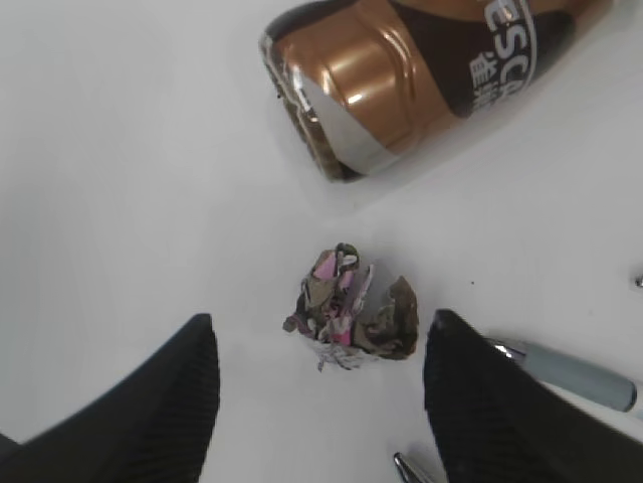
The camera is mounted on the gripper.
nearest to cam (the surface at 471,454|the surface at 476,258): the surface at 471,454
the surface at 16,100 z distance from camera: 0.205 m
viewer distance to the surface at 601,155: 0.186 m
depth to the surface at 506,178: 0.188 m
